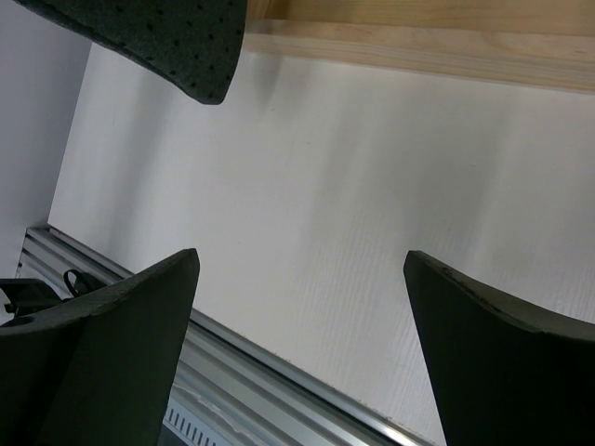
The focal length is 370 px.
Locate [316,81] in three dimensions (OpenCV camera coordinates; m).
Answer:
(0.027, -0.155, 0.420)

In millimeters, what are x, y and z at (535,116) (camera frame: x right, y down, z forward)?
(212, -83, 303)

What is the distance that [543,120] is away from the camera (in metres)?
0.30

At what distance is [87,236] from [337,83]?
19.33 inches

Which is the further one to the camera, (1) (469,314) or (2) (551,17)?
(2) (551,17)

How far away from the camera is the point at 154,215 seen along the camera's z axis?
0.54 m

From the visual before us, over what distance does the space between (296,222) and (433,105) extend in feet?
0.63

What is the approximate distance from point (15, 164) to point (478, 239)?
76.3cm

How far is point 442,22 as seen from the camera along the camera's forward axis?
359mm

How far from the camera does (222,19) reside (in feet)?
0.98

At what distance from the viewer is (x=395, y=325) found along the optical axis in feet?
1.14

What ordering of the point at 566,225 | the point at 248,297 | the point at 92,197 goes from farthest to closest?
the point at 92,197 → the point at 248,297 → the point at 566,225

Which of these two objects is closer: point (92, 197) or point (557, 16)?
point (557, 16)

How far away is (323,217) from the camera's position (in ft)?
1.30

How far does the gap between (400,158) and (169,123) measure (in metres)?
0.36

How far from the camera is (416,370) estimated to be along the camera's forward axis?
33.2cm

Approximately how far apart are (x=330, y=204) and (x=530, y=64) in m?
0.22

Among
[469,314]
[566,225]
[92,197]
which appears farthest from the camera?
[92,197]

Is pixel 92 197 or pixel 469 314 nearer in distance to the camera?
pixel 469 314

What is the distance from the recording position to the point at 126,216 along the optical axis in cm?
56.4

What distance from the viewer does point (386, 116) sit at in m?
0.38

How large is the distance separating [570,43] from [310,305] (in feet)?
1.05

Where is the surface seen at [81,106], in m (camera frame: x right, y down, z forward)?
(-0.398, -0.199, 0.668)
